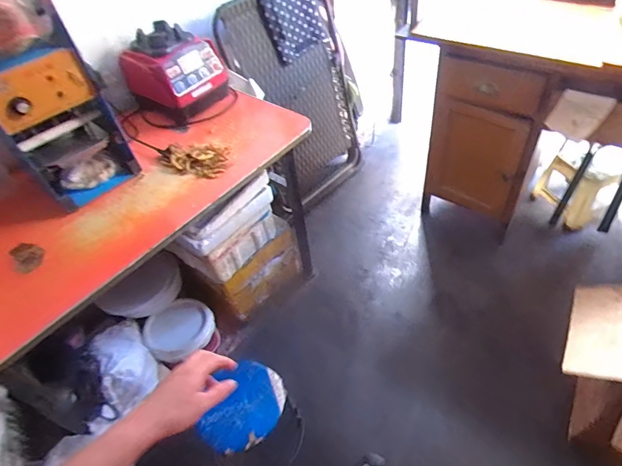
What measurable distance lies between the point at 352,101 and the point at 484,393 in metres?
1.415

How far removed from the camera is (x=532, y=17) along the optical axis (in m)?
1.481

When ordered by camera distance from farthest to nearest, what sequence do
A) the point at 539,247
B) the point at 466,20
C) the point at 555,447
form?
1. the point at 539,247
2. the point at 466,20
3. the point at 555,447

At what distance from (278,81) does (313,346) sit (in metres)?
1.118

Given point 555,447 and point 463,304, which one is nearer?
point 555,447

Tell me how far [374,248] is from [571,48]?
110.7cm

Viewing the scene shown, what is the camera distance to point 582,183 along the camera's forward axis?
1.662 meters

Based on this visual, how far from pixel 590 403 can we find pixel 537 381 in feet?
0.542

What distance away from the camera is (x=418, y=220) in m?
1.939

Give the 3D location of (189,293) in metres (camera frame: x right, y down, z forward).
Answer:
(-0.453, 0.226, 1.565)

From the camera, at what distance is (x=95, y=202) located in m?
1.203

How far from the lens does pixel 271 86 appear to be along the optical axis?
5.677 ft

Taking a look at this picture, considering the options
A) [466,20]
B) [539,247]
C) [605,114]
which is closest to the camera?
[605,114]

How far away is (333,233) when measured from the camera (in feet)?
6.626

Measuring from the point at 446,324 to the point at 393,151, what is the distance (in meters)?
1.029

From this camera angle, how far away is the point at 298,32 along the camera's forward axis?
1.686 m

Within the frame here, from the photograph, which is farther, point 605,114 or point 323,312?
point 323,312

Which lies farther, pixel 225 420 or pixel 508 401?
pixel 508 401

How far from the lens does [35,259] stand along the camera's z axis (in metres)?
1.119

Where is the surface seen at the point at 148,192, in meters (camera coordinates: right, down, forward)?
(-0.463, -0.118, 1.194)

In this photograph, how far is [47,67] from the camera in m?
1.017

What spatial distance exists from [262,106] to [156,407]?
1267 millimetres

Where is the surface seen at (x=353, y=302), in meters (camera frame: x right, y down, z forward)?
(0.180, 0.290, 1.690)
